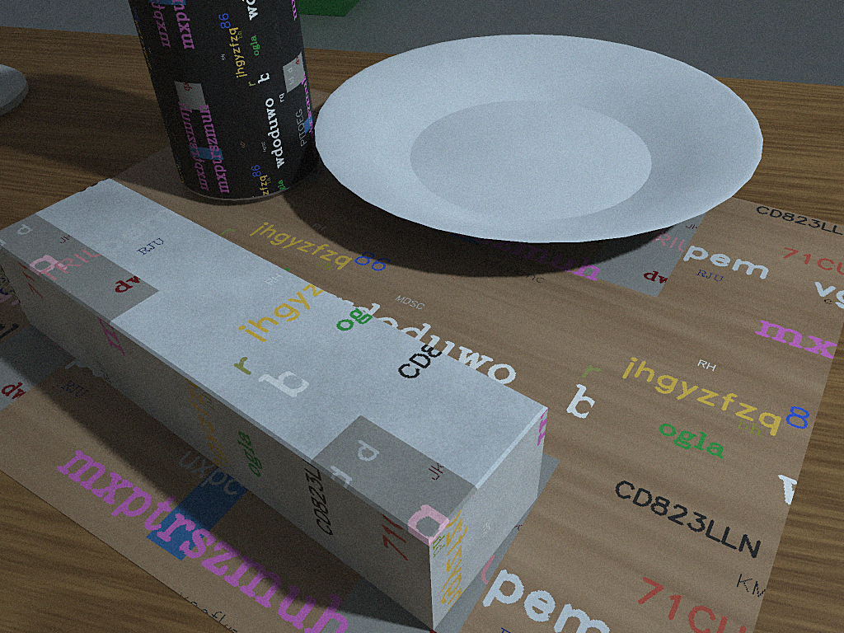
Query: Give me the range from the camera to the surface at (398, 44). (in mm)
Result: 2680 millimetres
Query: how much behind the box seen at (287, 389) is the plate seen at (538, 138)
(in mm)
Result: 169 millimetres
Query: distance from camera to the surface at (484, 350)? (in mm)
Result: 251 millimetres
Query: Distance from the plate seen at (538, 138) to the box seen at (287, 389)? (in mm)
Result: 219 millimetres
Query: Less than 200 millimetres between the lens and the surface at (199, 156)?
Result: Nope
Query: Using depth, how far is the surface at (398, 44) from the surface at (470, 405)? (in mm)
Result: 2705 millimetres
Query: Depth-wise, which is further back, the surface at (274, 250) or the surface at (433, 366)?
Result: The surface at (274, 250)
